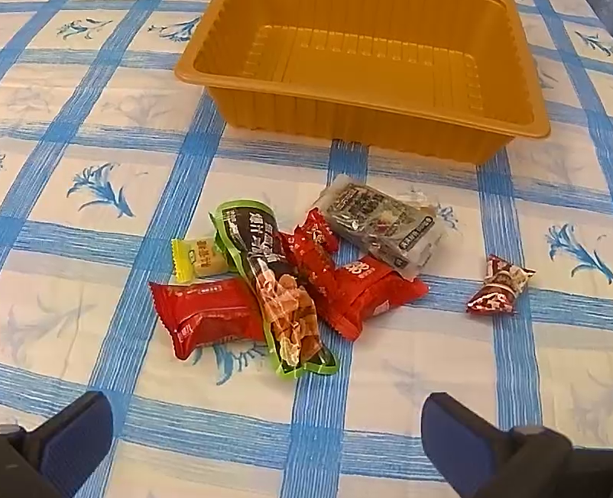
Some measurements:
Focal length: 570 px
Say which is more distant from the camera: the spot at <273, 480> or the spot at <526, 204>. Reply in plain English. Answer: The more distant is the spot at <526, 204>.
What depth does the camera see the spot at <400, 44> at (millimetres)? Reply in plain English. Answer: Somewhere near 536 mm.
camera to the spot at <212, 189> distance pls
Report lengths in millimetres. Reply in plain English. Answer: Around 408 mm.
